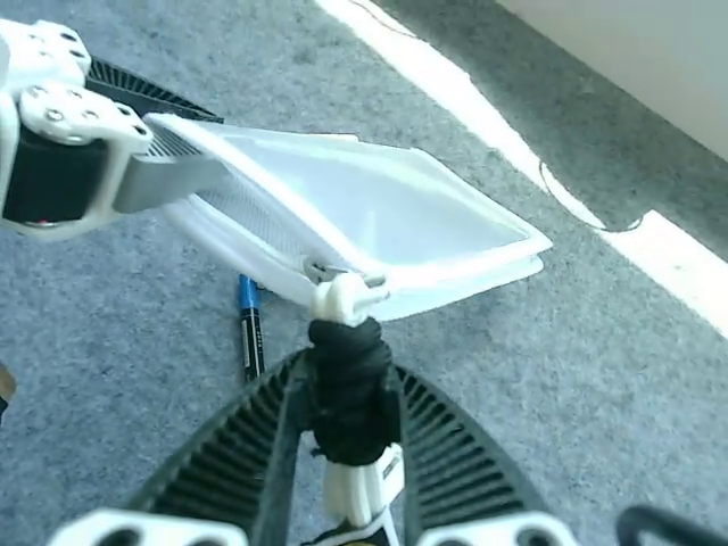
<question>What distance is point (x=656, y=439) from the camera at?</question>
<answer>313 mm.</answer>
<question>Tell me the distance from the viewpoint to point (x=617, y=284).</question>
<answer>366 mm.</answer>
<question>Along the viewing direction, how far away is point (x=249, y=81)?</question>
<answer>389 mm.</answer>
